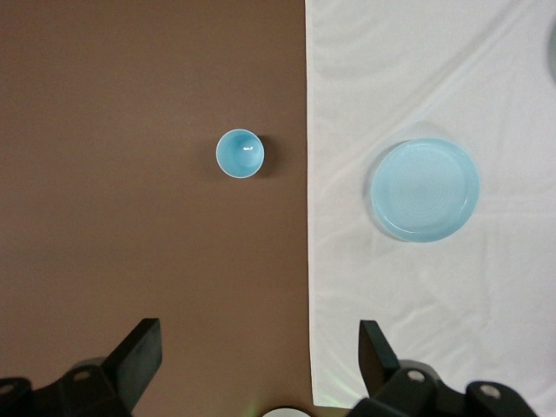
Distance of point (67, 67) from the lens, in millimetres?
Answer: 603mm.
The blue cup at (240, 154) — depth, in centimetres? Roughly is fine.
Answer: 61cm.
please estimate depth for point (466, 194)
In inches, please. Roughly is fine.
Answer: 23in.
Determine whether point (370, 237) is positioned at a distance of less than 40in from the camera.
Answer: Yes.
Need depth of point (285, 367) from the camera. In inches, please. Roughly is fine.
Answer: 27in.
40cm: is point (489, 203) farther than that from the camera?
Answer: Yes.
